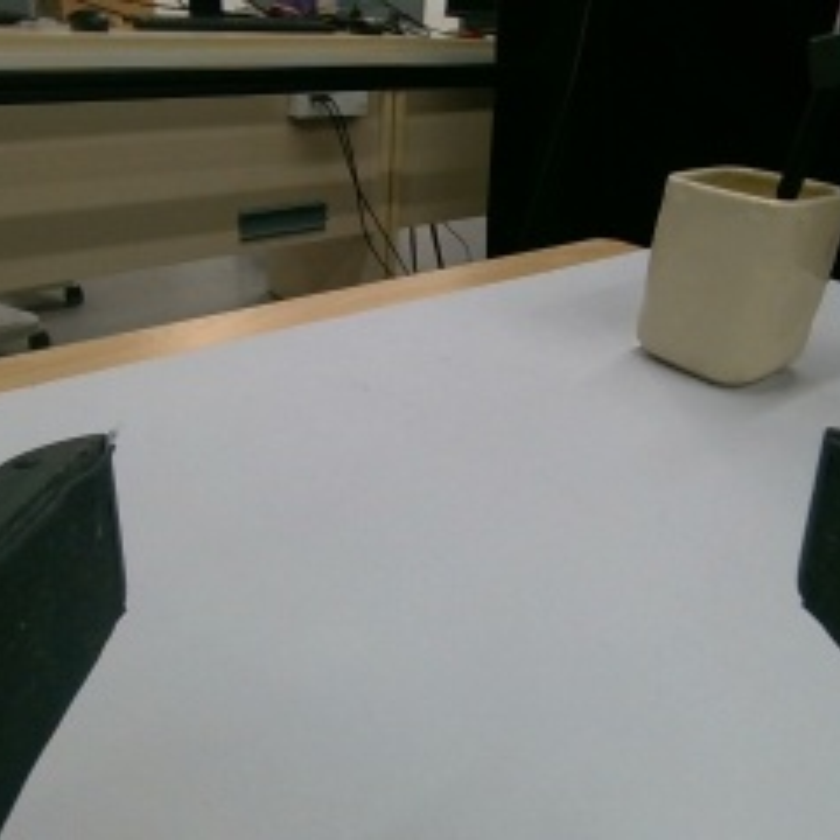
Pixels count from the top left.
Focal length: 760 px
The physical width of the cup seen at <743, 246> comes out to 3.7 inches.
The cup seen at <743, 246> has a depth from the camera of 15.7 inches.
